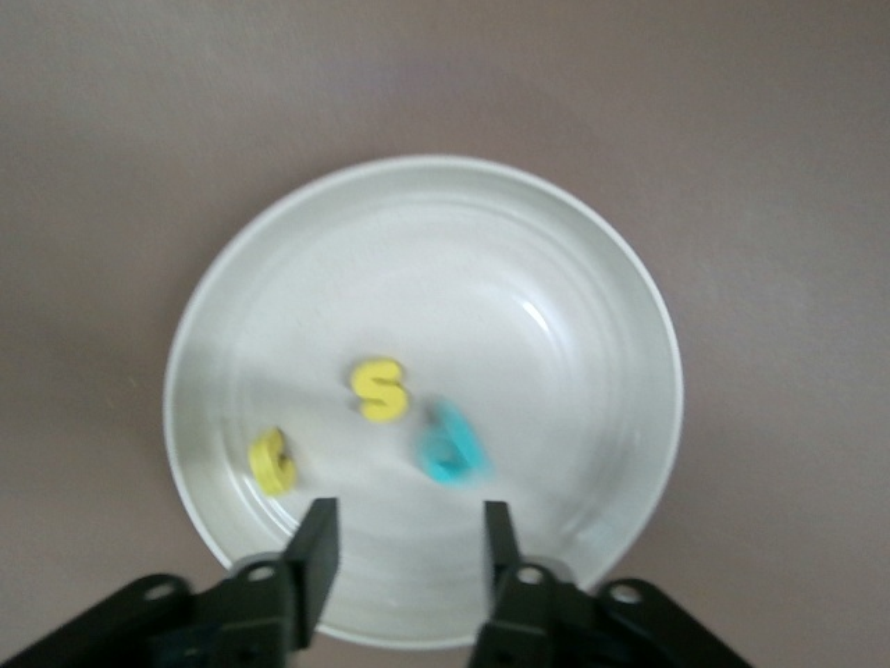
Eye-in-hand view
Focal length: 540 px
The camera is 219 millimeters above the tabletop.
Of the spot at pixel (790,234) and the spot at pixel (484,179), the spot at pixel (790,234) is lower.
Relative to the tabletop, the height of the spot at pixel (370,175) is 24 millimeters.
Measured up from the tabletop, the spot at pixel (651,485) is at 20 millimeters.
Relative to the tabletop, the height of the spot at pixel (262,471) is 16 millimeters.
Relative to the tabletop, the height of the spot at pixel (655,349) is 19 millimeters.
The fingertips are 71 millimeters off the tabletop.
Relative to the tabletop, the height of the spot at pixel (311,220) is 18 millimeters.
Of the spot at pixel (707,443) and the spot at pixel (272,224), the spot at pixel (272,224) is higher.
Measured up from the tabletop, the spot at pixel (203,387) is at 16 millimeters.
